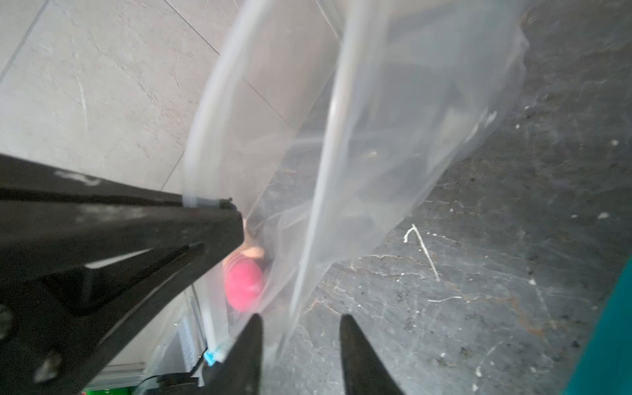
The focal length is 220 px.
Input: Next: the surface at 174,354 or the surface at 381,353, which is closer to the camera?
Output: The surface at 381,353
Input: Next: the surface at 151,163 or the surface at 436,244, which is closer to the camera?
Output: The surface at 436,244
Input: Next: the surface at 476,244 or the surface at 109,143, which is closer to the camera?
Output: The surface at 476,244
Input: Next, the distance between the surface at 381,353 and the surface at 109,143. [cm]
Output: 54.9 cm
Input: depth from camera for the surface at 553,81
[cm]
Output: 25.2 cm
